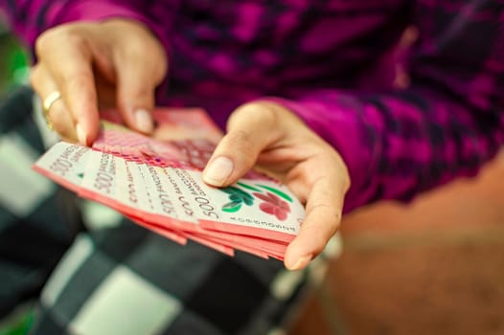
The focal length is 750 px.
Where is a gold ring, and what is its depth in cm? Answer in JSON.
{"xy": [49, 105], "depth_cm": 39.9}
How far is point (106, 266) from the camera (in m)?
0.516
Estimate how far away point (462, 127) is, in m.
0.527
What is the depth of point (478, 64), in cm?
51.7
